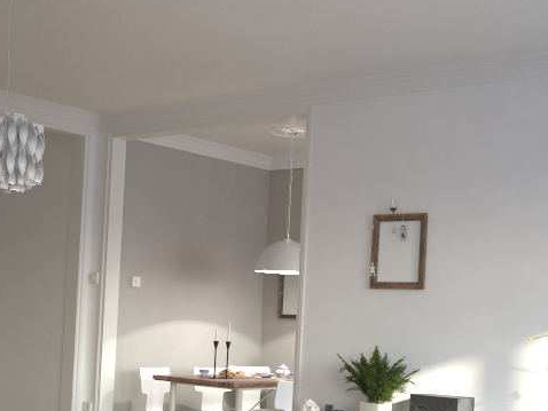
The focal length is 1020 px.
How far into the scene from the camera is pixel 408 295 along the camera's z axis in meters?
6.24

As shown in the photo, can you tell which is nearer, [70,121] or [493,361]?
[493,361]

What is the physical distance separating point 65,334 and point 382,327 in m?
2.94

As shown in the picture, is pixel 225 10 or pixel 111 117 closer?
pixel 225 10

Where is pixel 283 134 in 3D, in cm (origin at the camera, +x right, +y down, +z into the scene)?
(8, -59, 865)

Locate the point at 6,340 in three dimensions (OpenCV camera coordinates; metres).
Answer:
(-2.28, 1.15, 8.59)

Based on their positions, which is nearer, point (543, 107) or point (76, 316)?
point (543, 107)

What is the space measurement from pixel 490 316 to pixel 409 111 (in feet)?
4.59

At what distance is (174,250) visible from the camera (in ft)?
29.2

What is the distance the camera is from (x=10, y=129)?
446 cm

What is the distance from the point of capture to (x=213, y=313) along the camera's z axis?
9.23 m

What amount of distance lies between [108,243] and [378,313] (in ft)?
8.74

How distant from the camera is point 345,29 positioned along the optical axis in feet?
18.3

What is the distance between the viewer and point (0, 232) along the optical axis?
8.80 metres

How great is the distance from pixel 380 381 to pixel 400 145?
1489 millimetres

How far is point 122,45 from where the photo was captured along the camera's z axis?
6.12 metres

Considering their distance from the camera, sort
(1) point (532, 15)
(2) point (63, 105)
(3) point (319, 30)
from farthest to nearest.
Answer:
1. (2) point (63, 105)
2. (3) point (319, 30)
3. (1) point (532, 15)

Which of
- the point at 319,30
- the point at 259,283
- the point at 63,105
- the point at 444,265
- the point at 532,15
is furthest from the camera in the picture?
the point at 259,283

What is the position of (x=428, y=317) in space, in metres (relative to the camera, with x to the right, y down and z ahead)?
(0.94, 0.68, 6.13)

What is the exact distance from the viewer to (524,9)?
509 centimetres

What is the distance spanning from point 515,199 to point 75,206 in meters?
3.77

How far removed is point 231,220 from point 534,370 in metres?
4.32

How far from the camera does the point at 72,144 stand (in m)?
8.30
